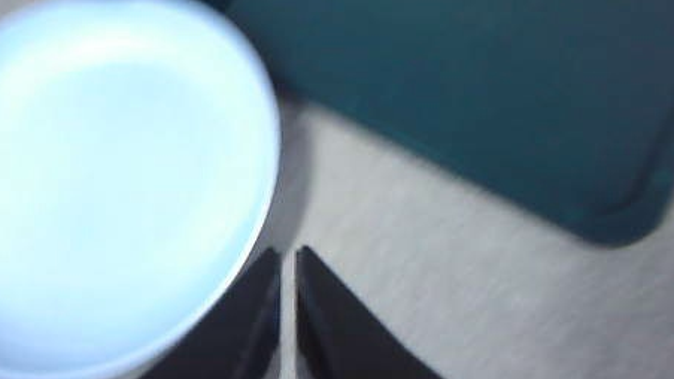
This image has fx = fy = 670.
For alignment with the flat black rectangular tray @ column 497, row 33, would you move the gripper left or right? right
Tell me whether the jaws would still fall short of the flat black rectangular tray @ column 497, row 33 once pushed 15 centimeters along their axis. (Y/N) Y.
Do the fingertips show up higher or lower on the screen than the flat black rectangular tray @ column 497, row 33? Lower.
